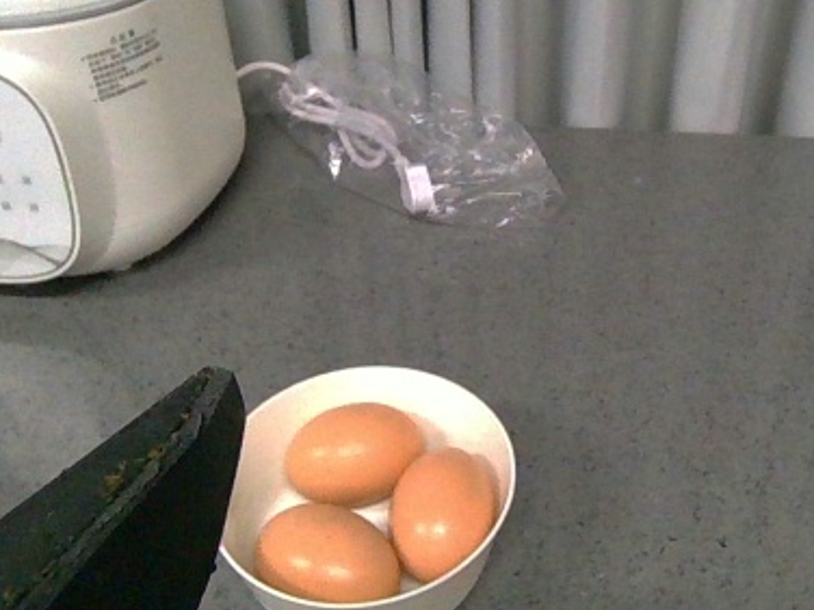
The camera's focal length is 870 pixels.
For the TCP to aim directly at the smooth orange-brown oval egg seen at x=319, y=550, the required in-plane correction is 3.0 in to the left and 7.7 in down.
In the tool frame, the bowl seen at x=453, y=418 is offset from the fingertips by 1.2 in to the left, 7.9 in down and 8.0 in forward.
